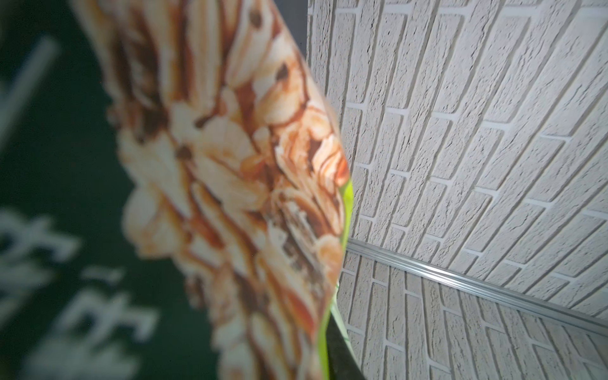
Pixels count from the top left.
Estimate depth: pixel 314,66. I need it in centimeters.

49.7

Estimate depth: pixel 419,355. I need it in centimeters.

49.8

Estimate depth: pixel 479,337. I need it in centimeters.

53.3

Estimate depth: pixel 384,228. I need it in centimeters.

65.2

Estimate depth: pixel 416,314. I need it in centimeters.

57.2

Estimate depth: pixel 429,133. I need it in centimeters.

47.9

